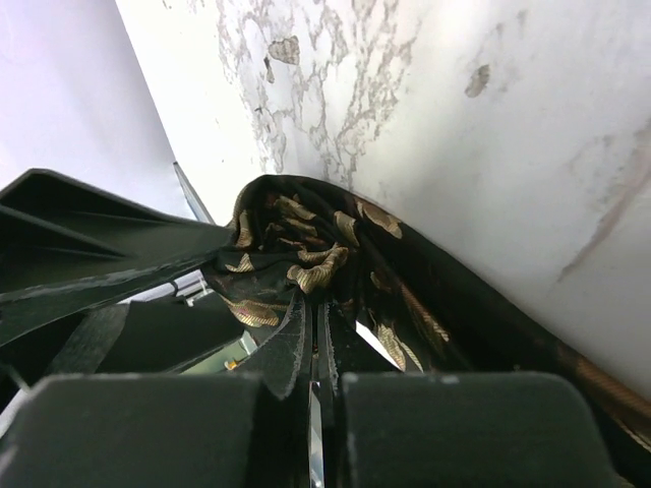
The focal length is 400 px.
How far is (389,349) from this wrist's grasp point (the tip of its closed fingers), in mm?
31

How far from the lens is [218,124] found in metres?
0.274

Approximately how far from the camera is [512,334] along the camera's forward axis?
9.0 centimetres

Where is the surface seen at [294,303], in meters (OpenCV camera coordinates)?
(-0.009, 0.019, 0.129)

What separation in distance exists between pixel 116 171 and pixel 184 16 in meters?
0.487

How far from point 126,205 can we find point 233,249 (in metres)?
0.045

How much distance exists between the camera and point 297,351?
89 millimetres

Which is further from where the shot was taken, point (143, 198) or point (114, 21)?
point (143, 198)

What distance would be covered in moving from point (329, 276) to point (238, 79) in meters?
0.120

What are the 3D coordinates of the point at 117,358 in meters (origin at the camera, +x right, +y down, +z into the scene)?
(-0.092, 0.051, 0.175)

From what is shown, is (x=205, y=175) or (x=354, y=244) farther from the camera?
(x=205, y=175)

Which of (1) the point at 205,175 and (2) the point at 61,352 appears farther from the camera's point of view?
(1) the point at 205,175

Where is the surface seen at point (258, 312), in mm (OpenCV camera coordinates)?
(-24, 25, 149)

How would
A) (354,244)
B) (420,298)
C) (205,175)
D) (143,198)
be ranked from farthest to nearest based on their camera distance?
(143,198)
(205,175)
(354,244)
(420,298)

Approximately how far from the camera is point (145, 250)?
144mm

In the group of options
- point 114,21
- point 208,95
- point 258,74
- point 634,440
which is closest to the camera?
point 634,440

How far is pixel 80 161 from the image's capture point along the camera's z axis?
60.9cm

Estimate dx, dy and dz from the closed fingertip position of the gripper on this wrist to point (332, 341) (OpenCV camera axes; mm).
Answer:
(4, 2, -53)

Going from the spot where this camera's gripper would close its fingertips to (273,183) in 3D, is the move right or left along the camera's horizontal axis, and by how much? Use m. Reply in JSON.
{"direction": "left", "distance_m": 0.019}

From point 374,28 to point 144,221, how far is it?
0.111m

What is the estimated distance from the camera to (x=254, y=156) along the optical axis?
0.227m

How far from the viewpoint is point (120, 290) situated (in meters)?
0.136

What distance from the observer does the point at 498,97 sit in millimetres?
71

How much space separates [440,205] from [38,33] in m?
0.609

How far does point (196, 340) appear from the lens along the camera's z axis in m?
0.188

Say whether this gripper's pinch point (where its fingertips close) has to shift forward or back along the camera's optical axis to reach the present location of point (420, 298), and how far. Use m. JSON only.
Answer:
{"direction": "back", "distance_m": 0.033}
